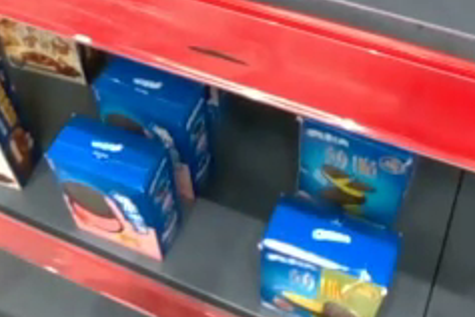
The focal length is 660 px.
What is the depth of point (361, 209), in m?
0.59
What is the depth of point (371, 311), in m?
0.50
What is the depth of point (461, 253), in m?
0.59
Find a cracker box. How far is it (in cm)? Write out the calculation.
Pixel: (327, 263)
Endpoints: (260, 242), (385, 291)
Size in pixels = sqrt((385 - 260)**2 + (291 - 242)**2) = 134 px
Physical size ~ 9.4 cm
Depth = focal length * physical size / size in pixels = 660 * 9.4 / 134 = 46.3 cm
